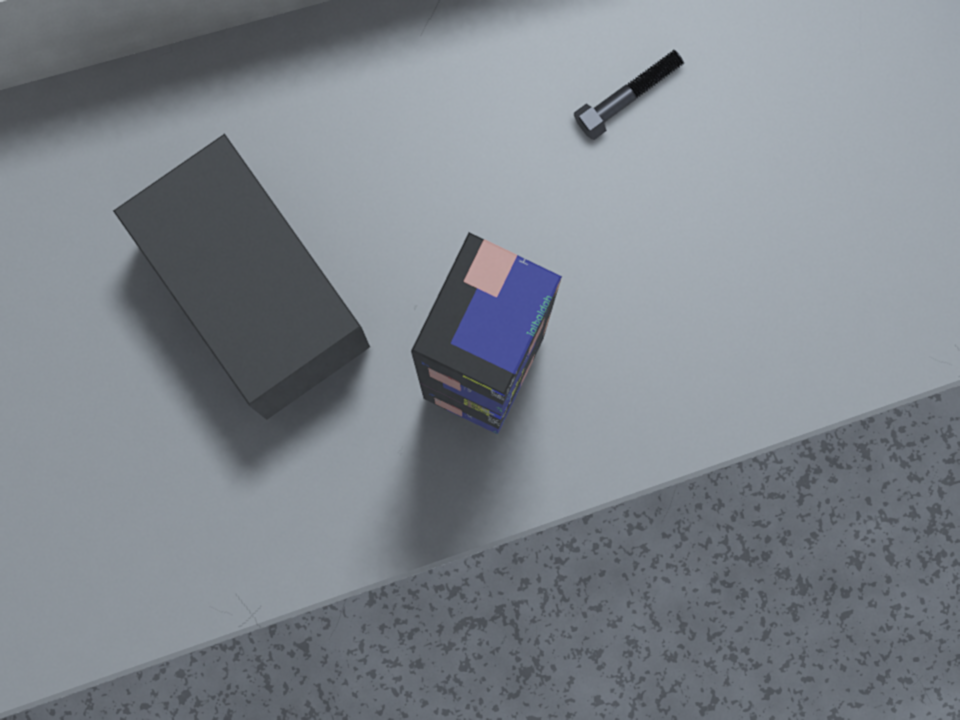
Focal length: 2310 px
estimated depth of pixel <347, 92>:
95.8 centimeters.
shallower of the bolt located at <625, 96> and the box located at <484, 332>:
The box.
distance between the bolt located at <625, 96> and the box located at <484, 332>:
23.0 centimeters.
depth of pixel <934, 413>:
181.8 centimeters.
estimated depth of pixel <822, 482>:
181.2 centimeters.
